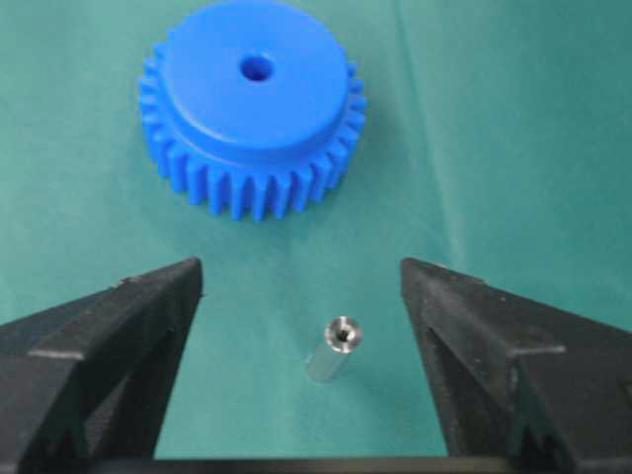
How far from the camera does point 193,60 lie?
0.22m

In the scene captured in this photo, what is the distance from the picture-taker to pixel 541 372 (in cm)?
8.4

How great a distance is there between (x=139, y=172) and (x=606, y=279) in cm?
19.2

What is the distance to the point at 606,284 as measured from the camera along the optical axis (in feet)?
0.85

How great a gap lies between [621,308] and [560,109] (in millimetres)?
97

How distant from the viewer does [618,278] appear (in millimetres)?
261

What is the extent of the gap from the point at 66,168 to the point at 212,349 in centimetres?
9.1

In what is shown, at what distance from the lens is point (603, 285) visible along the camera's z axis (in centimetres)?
25.9

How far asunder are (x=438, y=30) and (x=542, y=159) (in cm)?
7.9

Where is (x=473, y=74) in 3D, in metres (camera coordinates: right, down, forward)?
(0.074, -0.079, 0.295)

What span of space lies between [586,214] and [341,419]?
0.14 m

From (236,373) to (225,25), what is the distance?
0.12 m

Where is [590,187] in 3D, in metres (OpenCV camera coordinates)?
(0.121, -0.026, 0.279)

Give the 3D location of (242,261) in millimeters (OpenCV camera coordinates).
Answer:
(-26, 6, 244)

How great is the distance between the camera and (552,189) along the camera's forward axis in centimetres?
27.6

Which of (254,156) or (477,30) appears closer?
(254,156)

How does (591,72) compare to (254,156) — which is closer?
(254,156)

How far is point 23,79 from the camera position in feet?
0.86

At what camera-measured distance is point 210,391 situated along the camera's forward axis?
0.22 metres

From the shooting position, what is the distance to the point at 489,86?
0.29m
